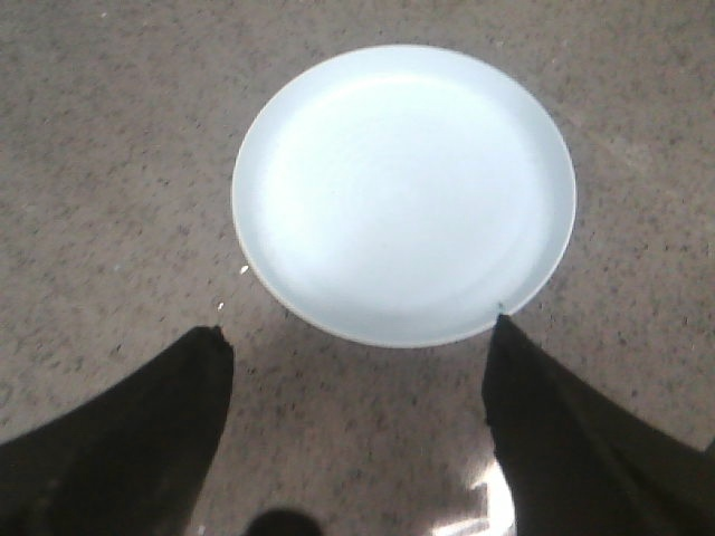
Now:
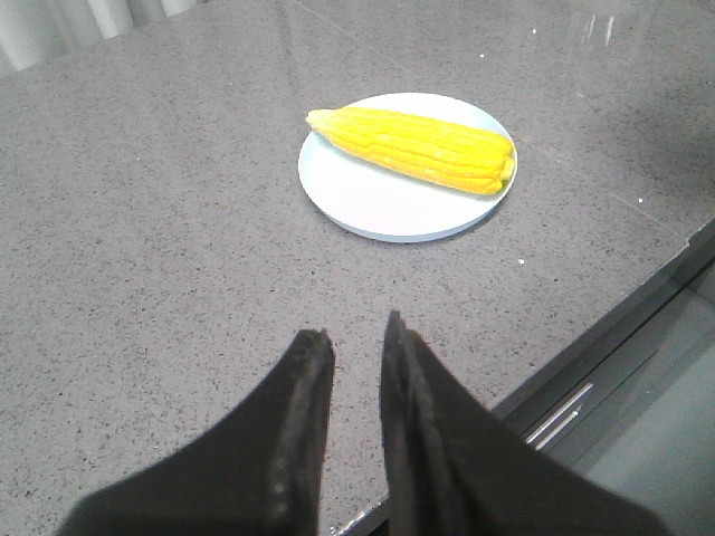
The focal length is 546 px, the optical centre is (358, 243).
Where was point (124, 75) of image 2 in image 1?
out of view
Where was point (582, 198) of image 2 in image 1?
[667, 236]
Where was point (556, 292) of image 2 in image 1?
hidden
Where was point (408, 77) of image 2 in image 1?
out of view
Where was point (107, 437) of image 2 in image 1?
out of view
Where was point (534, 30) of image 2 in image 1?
out of view
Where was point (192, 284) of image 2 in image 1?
hidden
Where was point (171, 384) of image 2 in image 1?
out of view
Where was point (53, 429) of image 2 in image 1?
out of view
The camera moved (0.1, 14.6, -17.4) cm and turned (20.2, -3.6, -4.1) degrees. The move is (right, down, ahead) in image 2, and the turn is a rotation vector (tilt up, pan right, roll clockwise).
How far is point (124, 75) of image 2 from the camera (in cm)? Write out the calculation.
Match in image 1: out of view, so can't triangulate
Depth ≈ 61.8 cm
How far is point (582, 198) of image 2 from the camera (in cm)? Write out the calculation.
Match in image 1: (667, 236)
Lens distortion: small
Without the rotation = (667, 236) rotated by (-20.2, 3.6, 4.1) degrees = (730, 467)
Disparity in y = 467 - 198 = 269 px
Pixels from centre = 467 - 243 = 224 px
Depth = (focal length × move down - pixels from centre × move ahead) / disparity = (546 × 14.6 - 224 × (-17.4)) / 269 = (7971.6 - (-3897.6)) / 269 = 11869.2 / 269 = 44.1 cm
